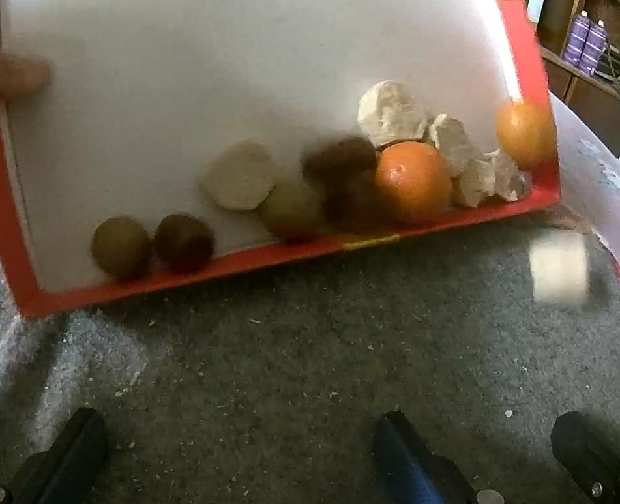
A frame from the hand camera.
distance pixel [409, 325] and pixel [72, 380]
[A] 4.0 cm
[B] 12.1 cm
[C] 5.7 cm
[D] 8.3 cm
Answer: [B]
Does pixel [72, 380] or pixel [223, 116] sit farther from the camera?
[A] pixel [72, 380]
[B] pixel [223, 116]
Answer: [B]
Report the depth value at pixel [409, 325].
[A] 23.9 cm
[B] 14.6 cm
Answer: [B]
